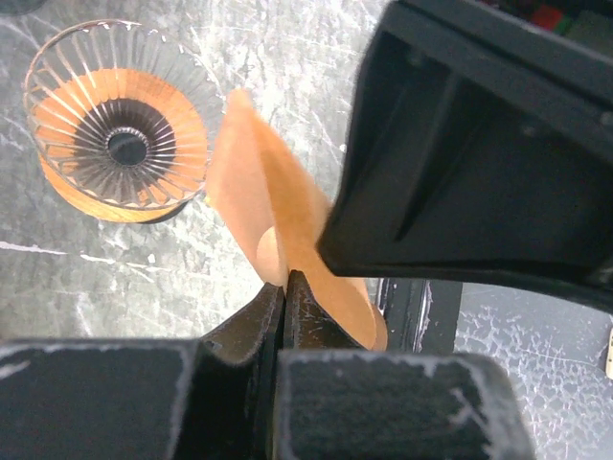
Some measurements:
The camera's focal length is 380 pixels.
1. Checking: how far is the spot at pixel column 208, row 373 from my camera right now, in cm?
Around 3.5 centimetres
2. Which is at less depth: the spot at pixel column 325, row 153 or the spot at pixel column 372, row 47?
The spot at pixel column 372, row 47
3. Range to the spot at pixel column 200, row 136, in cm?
Around 25.2 centimetres
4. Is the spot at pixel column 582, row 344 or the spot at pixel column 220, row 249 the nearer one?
The spot at pixel column 220, row 249
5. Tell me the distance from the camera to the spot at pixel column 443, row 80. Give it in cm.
Around 8.3 centimetres
